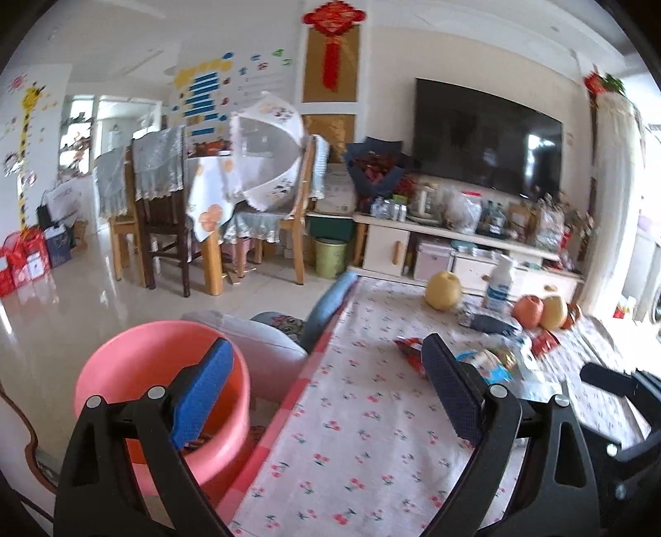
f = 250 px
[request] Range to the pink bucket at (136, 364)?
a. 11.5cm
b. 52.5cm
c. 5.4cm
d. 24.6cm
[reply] d.
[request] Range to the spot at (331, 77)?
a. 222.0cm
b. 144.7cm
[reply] b.
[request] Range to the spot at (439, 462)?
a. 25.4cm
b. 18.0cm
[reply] b.
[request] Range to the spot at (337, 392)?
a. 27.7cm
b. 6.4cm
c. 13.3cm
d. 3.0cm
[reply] a.
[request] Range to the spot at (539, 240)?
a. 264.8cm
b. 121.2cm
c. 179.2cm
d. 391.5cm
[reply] b.
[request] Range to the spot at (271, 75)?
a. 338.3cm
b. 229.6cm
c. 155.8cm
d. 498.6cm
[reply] c.
